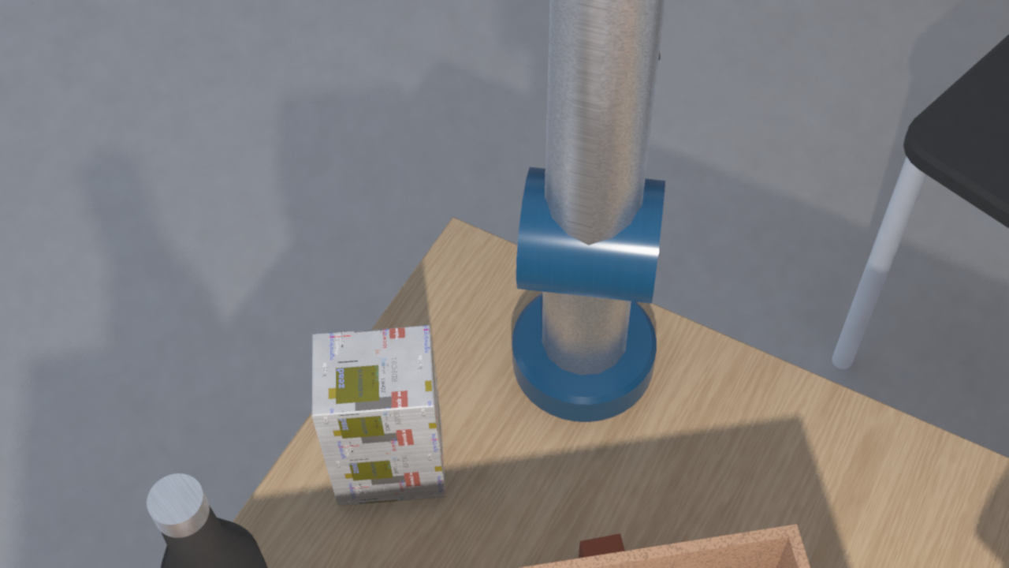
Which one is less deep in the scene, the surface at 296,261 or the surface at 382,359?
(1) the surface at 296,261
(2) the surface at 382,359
(2)
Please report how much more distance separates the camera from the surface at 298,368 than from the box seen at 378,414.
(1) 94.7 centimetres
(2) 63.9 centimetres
(1)
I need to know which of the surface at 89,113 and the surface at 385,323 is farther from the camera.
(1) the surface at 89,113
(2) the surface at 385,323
(1)
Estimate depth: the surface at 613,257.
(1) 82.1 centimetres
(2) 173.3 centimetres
(1)
